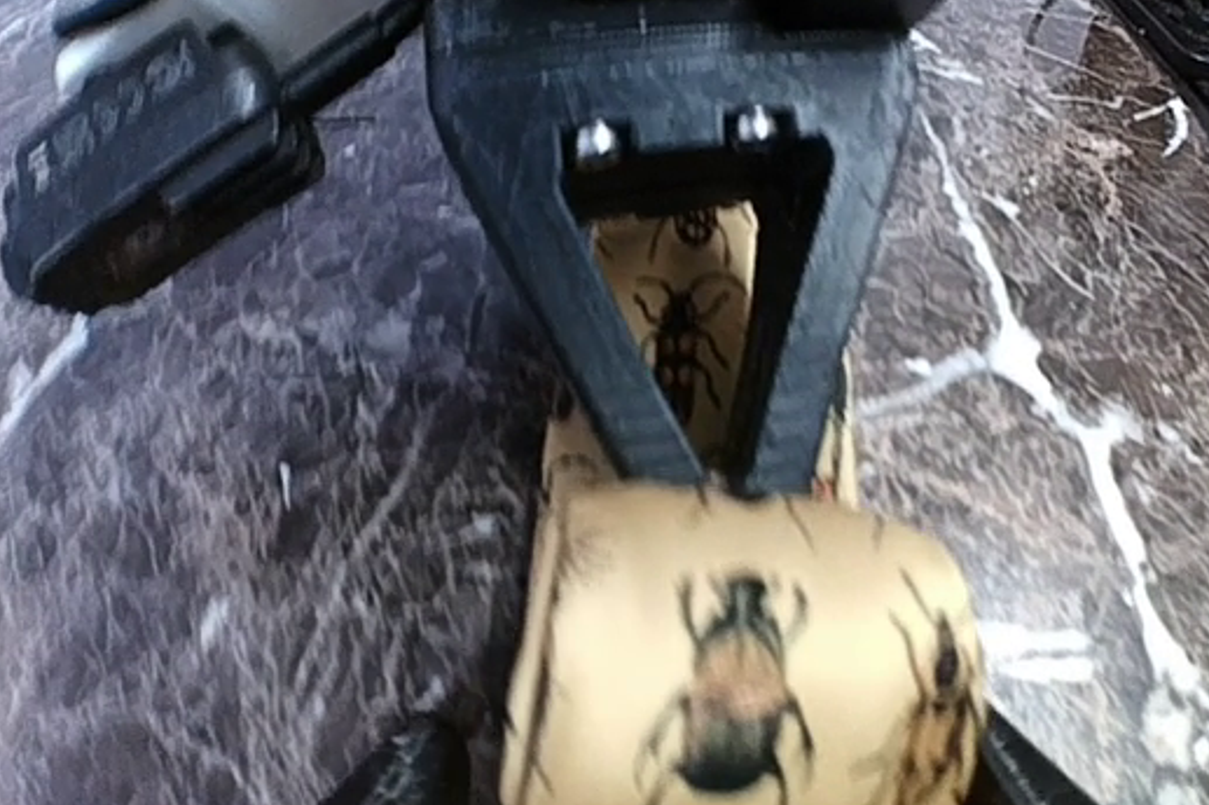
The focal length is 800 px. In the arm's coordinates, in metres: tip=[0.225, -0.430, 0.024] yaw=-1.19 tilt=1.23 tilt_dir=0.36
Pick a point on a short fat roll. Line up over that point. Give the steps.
Short fat roll: pixel (735, 696)
Spot straight below the gripper: (700, 749)
Offset right in the picture ≈ 0.001 m
Offset up in the picture ≈ -0.005 m (measured parallel to the ground, though from here the point appears above the landing spot)
Picture right, in the arm's axes = (cos(yaw), sin(yaw)) = (cos(-1.19), sin(-1.19)) = (0.372, -0.928)
Picture up, in the arm's axes = (-sin(yaw), cos(yaw)) = (0.928, 0.372)
Move = offset right × picture right + offset up × picture up = 0.001 × (0.372, -0.928) + (-0.005) × (0.928, 0.372) = (-0.004, -0.003) m
Goal = tip + move = (0.225, -0.430) + (-0.004, -0.003) = (0.221, -0.433) m
Distance to move = √((-0.004)² + (-0.003)²) = 0.005 m
Lined up before moving (within 0.02 m)? 0.005 < 0.02, so yes
